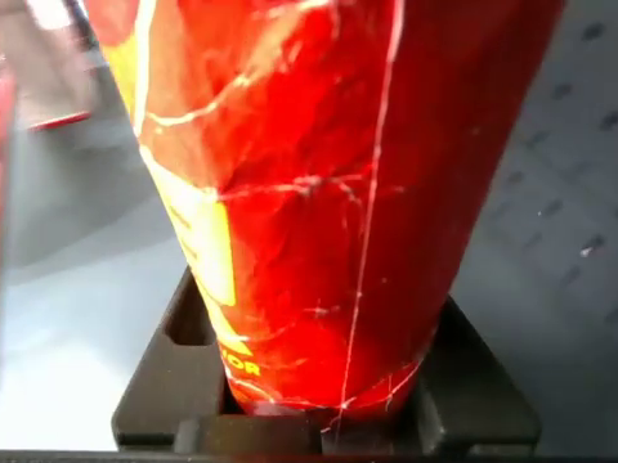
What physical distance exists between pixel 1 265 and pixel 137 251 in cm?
8.9

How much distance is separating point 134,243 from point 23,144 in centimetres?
17.2

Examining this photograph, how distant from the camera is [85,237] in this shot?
27.2cm

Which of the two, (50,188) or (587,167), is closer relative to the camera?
(587,167)

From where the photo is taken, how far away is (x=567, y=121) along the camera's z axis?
8.12 inches

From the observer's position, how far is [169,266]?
0.834 ft

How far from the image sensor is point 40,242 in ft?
0.882

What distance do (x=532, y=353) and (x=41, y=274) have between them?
28.5 cm

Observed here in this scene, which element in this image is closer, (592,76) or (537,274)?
(592,76)

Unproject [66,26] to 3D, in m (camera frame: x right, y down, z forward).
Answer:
(-0.223, -0.189, 0.365)

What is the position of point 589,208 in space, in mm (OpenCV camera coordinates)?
(131, -11, 209)

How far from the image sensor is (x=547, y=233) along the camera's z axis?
0.232 m

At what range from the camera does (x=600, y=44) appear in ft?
0.601

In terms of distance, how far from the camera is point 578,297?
0.224 metres

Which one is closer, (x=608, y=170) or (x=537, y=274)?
(x=608, y=170)

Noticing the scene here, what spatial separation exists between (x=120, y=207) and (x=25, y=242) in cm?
6.6

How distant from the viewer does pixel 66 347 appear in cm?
21.8
